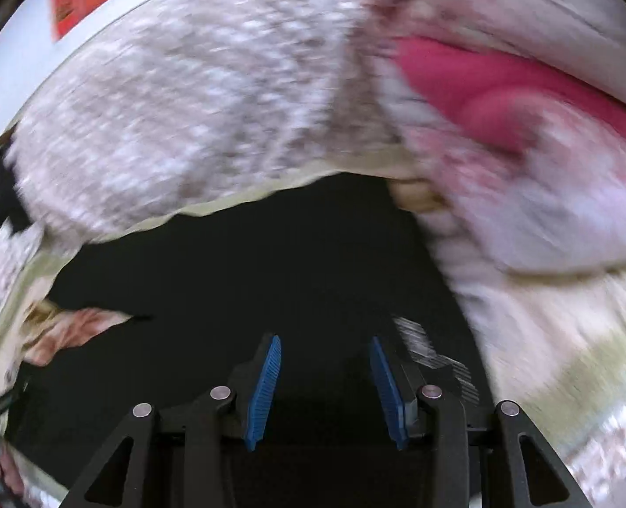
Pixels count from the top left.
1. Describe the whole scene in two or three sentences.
A black gripper with two blue-padded fingers reaches over a flat black surface or piece of material. Around it are rumpled, pale patterned fabrics with light edging, along with a bright pink item at the upper right. Part of a white surface with a red patch shows in the top left corner.
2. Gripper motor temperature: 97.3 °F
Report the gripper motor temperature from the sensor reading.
97.3 °F
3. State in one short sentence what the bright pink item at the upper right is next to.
The bright pink item is next to pale, pink-patterned fabric.
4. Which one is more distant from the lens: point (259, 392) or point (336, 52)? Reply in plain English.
Comparing point (336, 52) and point (259, 392), the more distant object is point (336, 52).
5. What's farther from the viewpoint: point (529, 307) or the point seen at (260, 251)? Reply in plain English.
Of point (529, 307) and the point seen at (260, 251), the more remote from the camera is the point seen at (260, 251).
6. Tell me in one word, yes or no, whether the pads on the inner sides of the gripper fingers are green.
No
